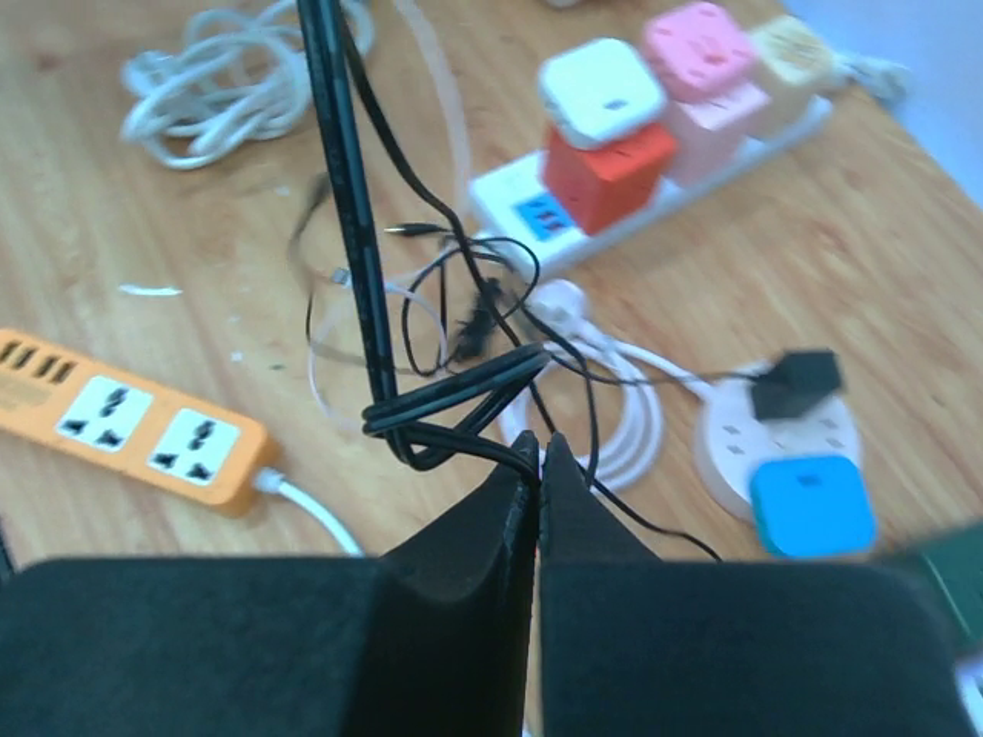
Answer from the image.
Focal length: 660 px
est. length of the black plug at (x=802, y=380): 0.054 m
range the orange socket strip at (x=29, y=387) to the black plug at (x=802, y=380): 0.410 m
the orange socket strip at (x=29, y=387) range from camera: 0.340 m
